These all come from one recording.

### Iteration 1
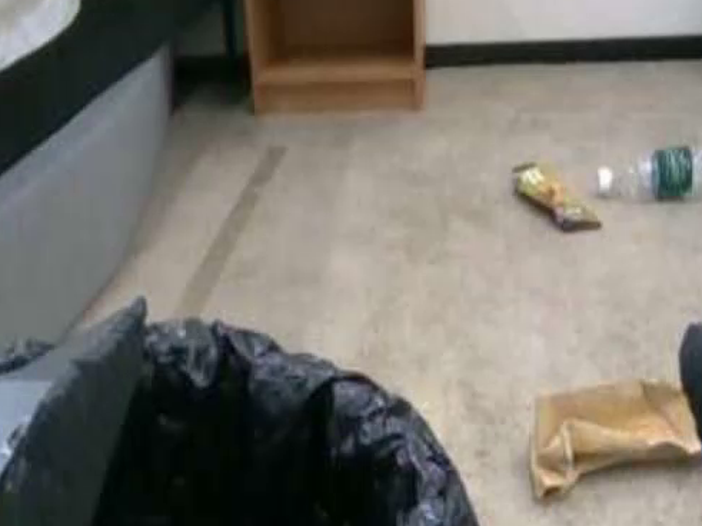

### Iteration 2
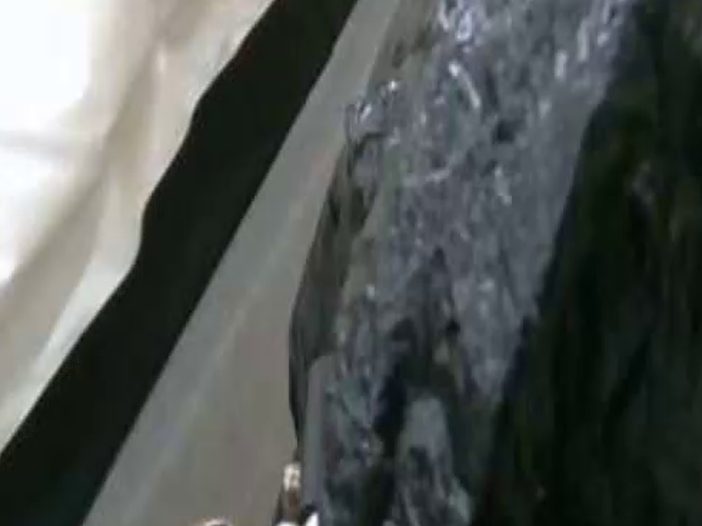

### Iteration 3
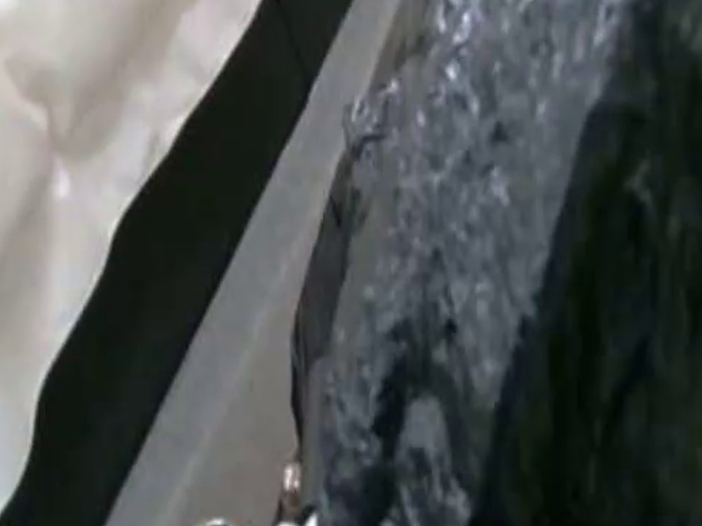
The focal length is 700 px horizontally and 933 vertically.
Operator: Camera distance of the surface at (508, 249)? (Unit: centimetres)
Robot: 6.2 cm
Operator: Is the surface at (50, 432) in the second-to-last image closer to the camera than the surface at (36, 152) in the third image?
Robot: no
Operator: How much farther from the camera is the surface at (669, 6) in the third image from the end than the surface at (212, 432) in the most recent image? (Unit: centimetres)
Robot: 140.1 cm
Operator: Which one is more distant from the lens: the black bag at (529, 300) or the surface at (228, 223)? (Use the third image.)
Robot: the surface at (228, 223)
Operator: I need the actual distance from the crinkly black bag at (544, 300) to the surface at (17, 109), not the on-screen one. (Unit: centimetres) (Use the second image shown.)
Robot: 26.1 cm
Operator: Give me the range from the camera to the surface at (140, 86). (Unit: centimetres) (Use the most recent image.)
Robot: 32.4 cm
